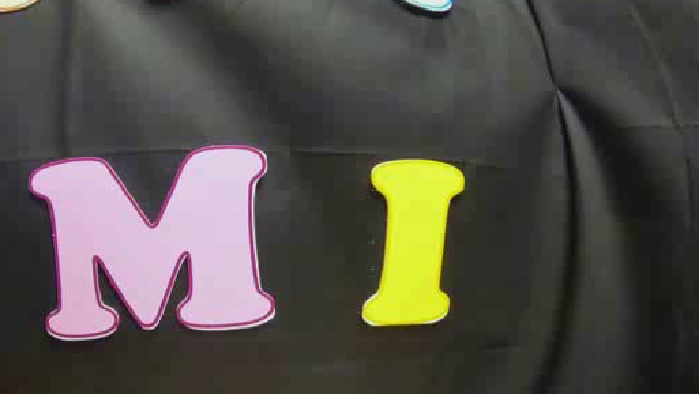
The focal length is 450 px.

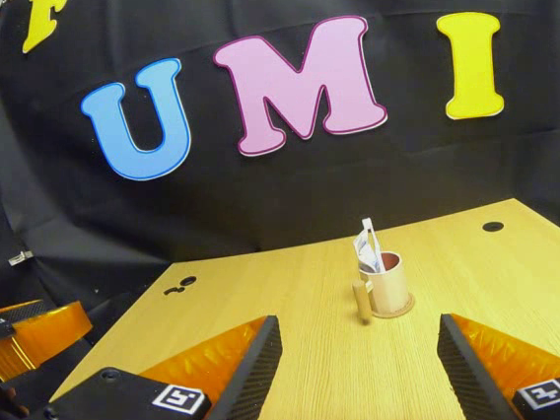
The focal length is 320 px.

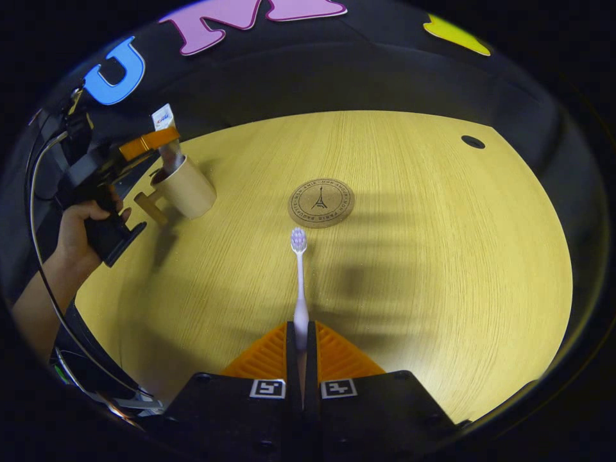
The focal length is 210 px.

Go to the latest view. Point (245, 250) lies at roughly 24.8 cm from the camera.
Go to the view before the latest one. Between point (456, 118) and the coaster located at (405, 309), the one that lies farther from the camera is point (456, 118).
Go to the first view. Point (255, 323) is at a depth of 63.1 cm.
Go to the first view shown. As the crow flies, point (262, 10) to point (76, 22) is 29.5 cm.
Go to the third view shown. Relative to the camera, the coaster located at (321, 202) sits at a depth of 26.3 cm.
